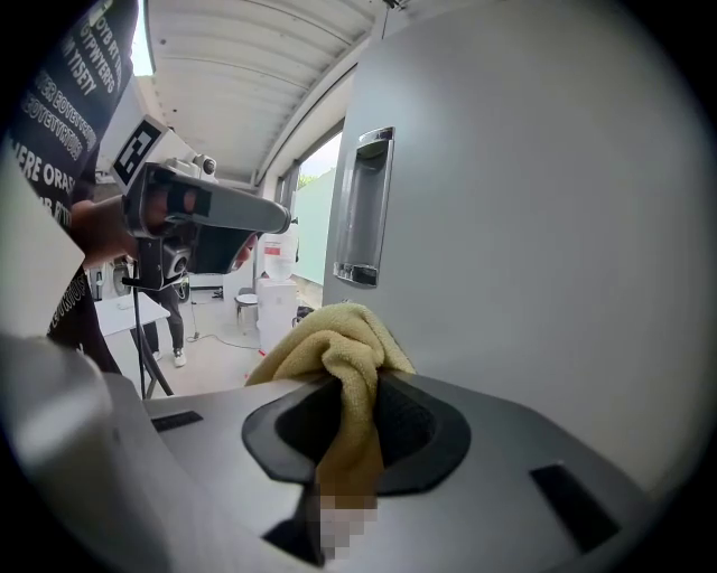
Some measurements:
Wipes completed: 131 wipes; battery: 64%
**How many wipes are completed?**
131 wipes have been completed.

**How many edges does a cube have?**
Twelve edges

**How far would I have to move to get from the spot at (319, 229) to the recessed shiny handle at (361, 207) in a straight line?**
192.2 centimetres

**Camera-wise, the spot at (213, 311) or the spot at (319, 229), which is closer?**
The spot at (319, 229)

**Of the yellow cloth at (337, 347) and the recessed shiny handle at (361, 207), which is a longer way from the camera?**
The recessed shiny handle

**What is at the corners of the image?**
Dark vignetting

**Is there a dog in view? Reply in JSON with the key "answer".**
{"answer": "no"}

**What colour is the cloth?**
Yellow

